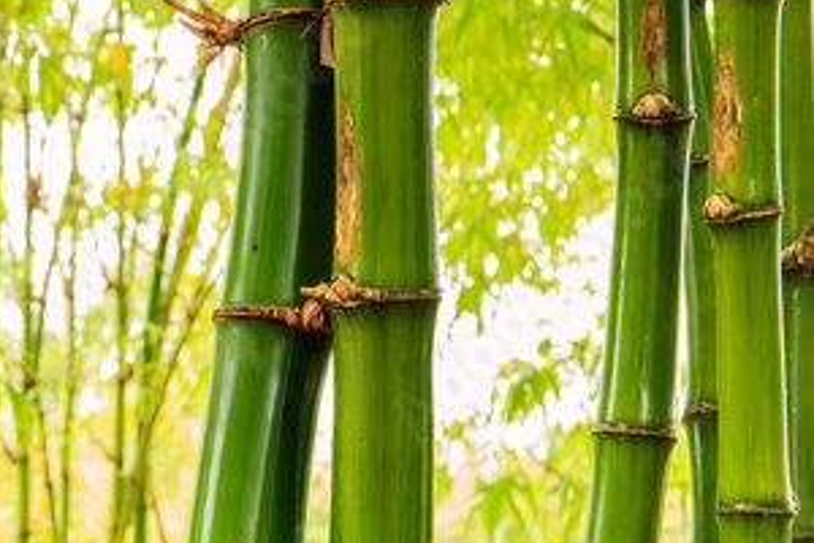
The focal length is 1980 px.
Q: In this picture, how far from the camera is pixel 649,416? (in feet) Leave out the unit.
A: 5.4
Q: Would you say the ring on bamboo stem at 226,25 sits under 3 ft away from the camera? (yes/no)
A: no
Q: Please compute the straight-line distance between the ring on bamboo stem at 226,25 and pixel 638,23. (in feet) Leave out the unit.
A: 1.2
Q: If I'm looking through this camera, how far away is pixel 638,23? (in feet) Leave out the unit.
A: 5.4
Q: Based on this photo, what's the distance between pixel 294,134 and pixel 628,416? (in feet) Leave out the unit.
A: 1.2
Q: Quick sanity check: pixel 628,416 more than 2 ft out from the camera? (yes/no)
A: yes
